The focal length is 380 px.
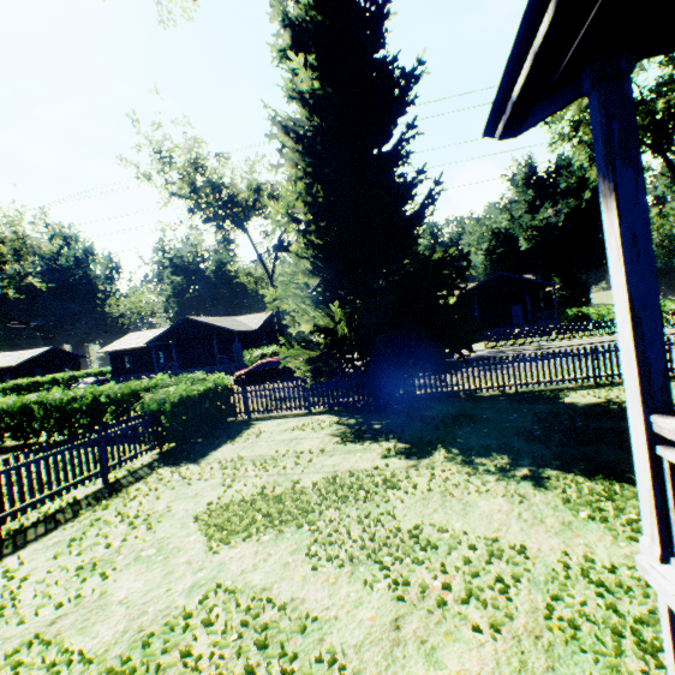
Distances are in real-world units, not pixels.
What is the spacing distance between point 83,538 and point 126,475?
11.6 feet

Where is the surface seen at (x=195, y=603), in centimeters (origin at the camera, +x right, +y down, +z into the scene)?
(-165, 310, 452)

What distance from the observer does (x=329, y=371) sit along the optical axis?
43.9 ft

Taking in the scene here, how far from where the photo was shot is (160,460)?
10762 millimetres

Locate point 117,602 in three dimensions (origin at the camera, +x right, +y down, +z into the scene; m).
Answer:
(-2.69, 3.24, 4.76)

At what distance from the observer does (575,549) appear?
4.47 meters

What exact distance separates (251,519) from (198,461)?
15.2ft

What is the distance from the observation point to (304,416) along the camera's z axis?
1421cm

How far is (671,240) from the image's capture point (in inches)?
2826

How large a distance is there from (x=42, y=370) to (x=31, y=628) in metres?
69.3

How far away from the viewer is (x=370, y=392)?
11680 mm

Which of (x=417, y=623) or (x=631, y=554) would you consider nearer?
(x=417, y=623)

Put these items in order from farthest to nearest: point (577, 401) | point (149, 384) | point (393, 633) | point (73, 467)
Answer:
1. point (149, 384)
2. point (577, 401)
3. point (73, 467)
4. point (393, 633)

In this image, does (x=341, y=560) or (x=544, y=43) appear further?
(x=341, y=560)

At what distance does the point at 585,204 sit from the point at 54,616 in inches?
2231

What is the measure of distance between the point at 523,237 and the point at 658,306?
52279 millimetres

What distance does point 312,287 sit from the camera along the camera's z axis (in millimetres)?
13251

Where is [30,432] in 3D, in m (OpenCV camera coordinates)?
(-13.08, 4.08, 16.66)

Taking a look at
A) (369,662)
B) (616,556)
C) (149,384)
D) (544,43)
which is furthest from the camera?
(149,384)

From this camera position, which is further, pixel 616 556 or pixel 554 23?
pixel 616 556

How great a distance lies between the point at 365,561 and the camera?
188 inches

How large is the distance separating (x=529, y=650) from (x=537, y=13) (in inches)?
181

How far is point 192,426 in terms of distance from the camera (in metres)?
12.2
